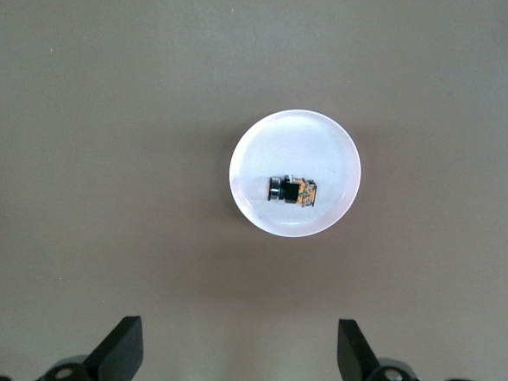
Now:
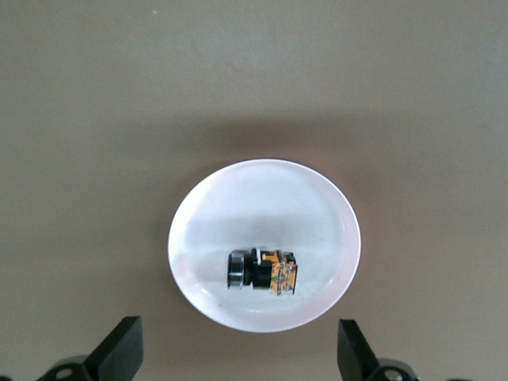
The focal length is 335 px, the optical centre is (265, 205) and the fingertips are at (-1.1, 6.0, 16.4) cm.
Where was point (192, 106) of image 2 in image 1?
[251, 73]
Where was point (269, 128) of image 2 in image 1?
[302, 90]
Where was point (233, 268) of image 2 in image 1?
[273, 186]
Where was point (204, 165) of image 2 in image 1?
[256, 114]
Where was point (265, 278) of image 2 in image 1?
[294, 194]
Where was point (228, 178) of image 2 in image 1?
[271, 123]
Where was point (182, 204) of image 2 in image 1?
[241, 140]
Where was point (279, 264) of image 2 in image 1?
[304, 183]
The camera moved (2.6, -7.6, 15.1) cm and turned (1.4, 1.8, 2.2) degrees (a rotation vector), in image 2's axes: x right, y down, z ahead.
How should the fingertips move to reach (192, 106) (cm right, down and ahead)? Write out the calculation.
In image 1: (251, 73)
Lens distortion: small
With the camera's turn undone = (251, 73) rotated by (-1.4, -1.8, -2.2) degrees = (236, 83)
Disparity in x = 236 − 192 = 44 px
Pixels from centre = 236 − 265 = -29 px
Depth = (focal length × move right − pixels from centre × move ahead) / disparity = (335 × 2.6 − (-29) × 15.1) / 44 = (871 − (-437.9)) / 44 = 1308.9 / 44 = 29.7 cm
Right of the camera = (x − centre x) × depth / focal length = (192 − 265) × 29.7 / 335 = -6.5 cm
Down from the camera = (y − centre y) × depth / focal length = (106 − 205) × 29.7 / 335 = -8.8 cm
Offset = (right, down, depth) − fingertips = (-6.5, -8.8, 29.7) − (-1.1, 6.0, 16.4) = (-5.4, -14.8, 13.3) cm
Would the fingertips close on that exact spot? no
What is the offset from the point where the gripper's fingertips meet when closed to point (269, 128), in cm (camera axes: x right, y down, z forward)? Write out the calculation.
In image 1: (302, 90)
Lens distortion: small
With the camera's turn undone = (302, 90) rotated by (-1.4, -1.8, -2.2) degrees = (287, 98)
Disparity in y = 98 − 128 = -30 px
Pixels from centre = 98 − 205 = -107 px
Depth = (focal length × move down − pixels from centre × move ahead) / disparity = (335 × (-7.6) − (-107) × 15.1) / (-30) = (-2546 − (-1615.7)) / (-30) = -930.3 / (-30) = 31.0 cm
Right of the camera = (x − centre x) × depth / focal length = (269 − 265) × 31.0 / 335 = 0.4 cm
Down from the camera = (y − centre y) × depth / focal length = (128 − 205) × 31.0 / 335 = -7.1 cm
Offset = (right, down, depth) − fingertips = (0.4, -7.1, 31.0) − (-1.1, 6.0, 16.4) = (1.5, -13.1, 14.6) cm
Would the fingertips close on that exact spot? no
